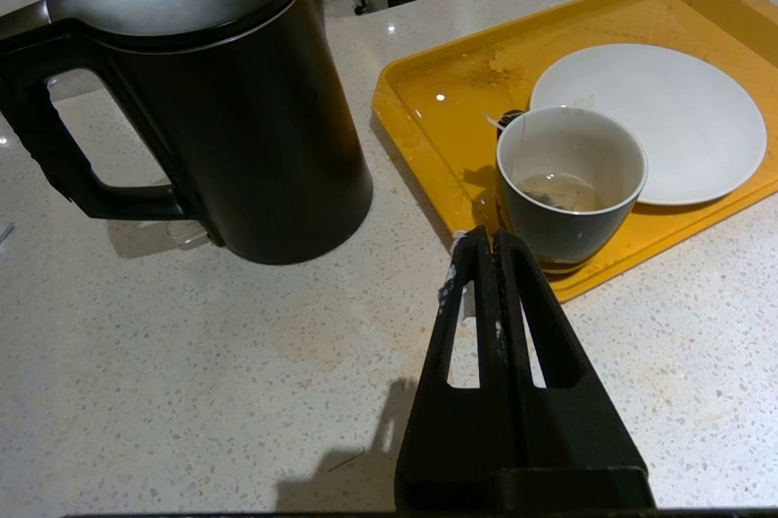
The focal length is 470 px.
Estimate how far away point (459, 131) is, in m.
0.436
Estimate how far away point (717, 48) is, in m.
0.497
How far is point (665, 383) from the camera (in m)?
0.312
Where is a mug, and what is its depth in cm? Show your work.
Location: (563, 142)
Edges: (570, 272), (572, 107)
Apparent size = √((572 − 570)² + (272 − 107)²) = 165 px
Actual size ≈ 11.1 cm
Depth = focal length × actual size / apparent size = 470 × 11.1 / 165 = 31.6 cm
